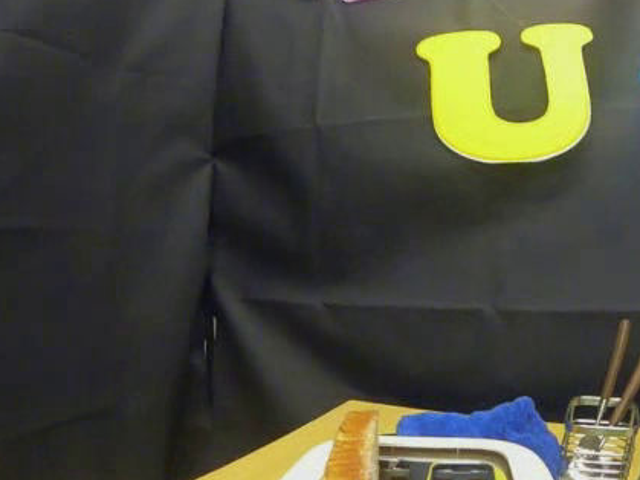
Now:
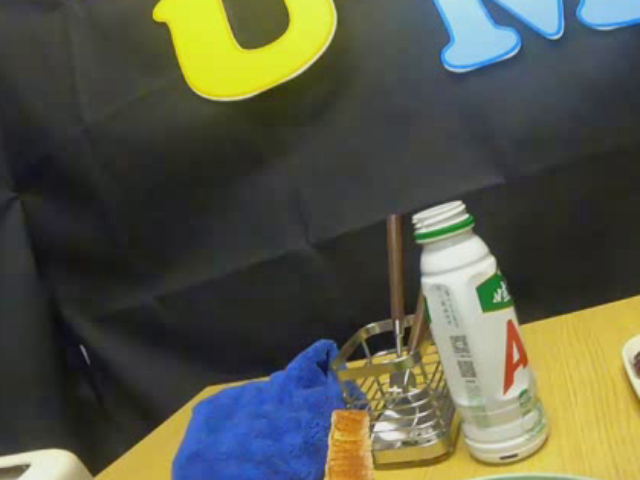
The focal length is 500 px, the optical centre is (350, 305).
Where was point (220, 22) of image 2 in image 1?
[482, 82]
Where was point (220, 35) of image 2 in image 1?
[479, 95]
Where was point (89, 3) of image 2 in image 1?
[349, 10]
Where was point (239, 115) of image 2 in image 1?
[472, 174]
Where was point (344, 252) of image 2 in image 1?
[520, 326]
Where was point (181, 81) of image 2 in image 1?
[427, 122]
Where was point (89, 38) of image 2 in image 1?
[342, 44]
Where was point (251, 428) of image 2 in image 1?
hidden
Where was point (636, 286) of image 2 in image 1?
out of view
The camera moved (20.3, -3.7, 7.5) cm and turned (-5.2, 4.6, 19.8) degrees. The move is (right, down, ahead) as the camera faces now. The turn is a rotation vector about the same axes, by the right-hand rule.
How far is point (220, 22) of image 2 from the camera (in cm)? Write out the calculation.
Same point in image 1: (482, 82)
Lens distortion: too large to triangulate
Estimated depth ≈ 64.7 cm
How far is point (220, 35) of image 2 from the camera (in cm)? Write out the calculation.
Same point in image 1: (479, 95)
Lens distortion: too large to triangulate
Estimated depth ≈ 65.4 cm
